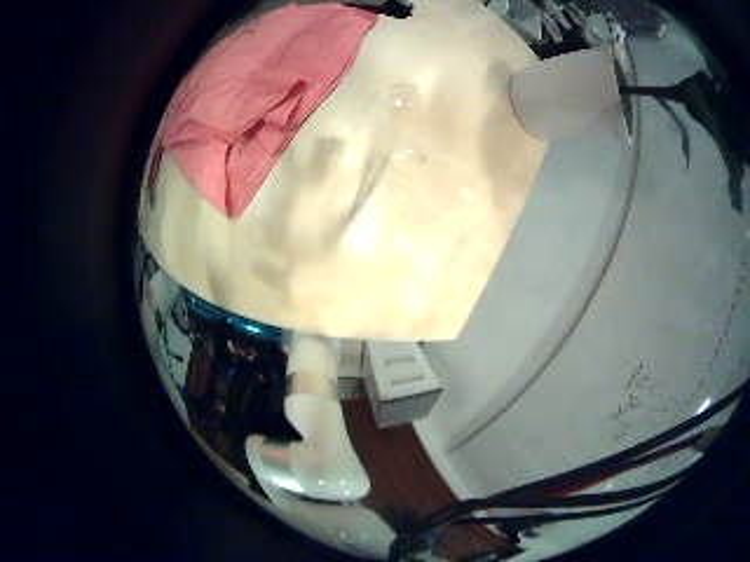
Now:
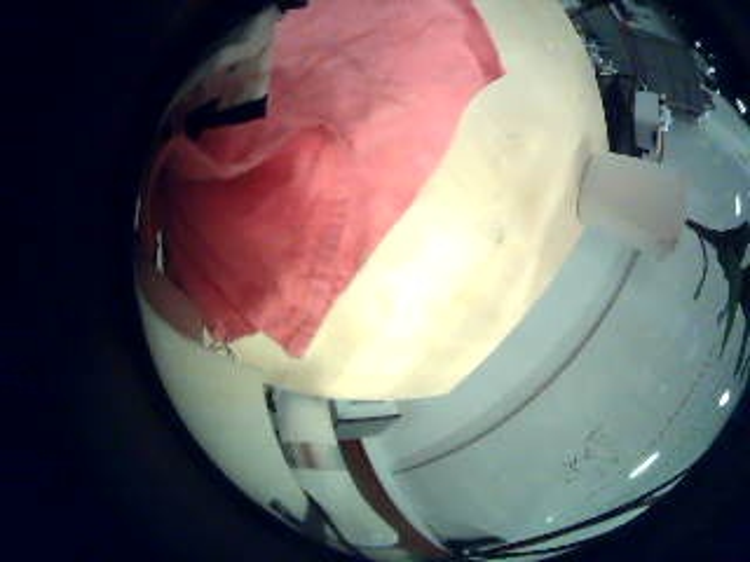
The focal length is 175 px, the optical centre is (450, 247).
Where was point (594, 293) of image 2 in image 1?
[600, 221]
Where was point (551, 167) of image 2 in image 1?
[457, 92]
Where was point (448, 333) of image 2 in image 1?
[414, 256]
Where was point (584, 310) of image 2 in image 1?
[594, 240]
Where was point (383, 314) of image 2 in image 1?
[344, 235]
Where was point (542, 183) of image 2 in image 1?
[451, 107]
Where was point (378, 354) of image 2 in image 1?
[354, 278]
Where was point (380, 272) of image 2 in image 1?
[332, 200]
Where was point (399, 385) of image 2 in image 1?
[391, 319]
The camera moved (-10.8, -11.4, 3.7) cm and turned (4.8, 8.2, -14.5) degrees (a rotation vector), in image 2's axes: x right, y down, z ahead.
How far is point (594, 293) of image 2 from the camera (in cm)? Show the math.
Same point in image 1: (600, 221)
Lens distortion: too large to triangulate
Estimated depth ≈ 62.8 cm
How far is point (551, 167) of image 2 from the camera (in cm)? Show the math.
Same point in image 1: (457, 92)
Lens distortion: too large to triangulate
Estimated depth ≈ 21.9 cm
